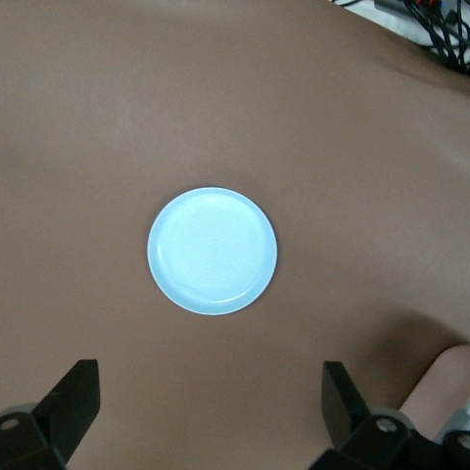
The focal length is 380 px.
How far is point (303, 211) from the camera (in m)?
0.55
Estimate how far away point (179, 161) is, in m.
0.55
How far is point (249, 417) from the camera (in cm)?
59.2
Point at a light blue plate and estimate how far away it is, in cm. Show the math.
Location: (212, 242)
Edge pixels: (148, 251), (276, 251)
Apparent span = 276 - 148 = 128 px
Real span ≈ 18.7 cm
Distance from the camera = focal length × real span / apparent span = 380 × 18.7 / 128 = 55.5 cm
